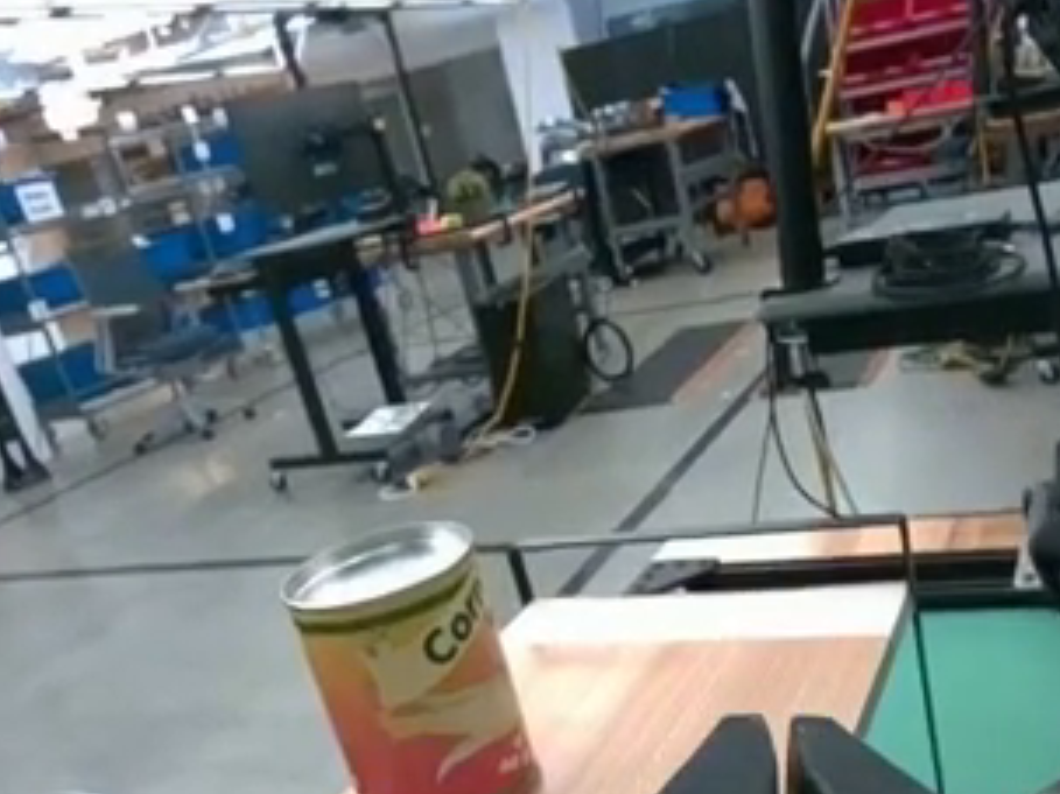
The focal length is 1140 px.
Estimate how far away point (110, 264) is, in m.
5.259
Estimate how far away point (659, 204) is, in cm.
583.5
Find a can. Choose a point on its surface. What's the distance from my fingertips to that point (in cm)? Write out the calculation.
Where the fingertips would meet: at (780, 765), depth ≈ 11.0 cm
Can: at (390, 596), depth ≈ 36.4 cm
Ahead = object depth - fingertip depth = 36.4 - 11.0 = 25.4 cm
Right of the fingertips ≈ -10.2 cm
Down from the fingertips ≈ -1.0 cm
Distance = sqrt(ahead^2 + right^2 + down^2) = sqrt(25.4^2 + (-10.2)^2 + (-1.0)^2) = 27.4 cm
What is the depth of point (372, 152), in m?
4.313
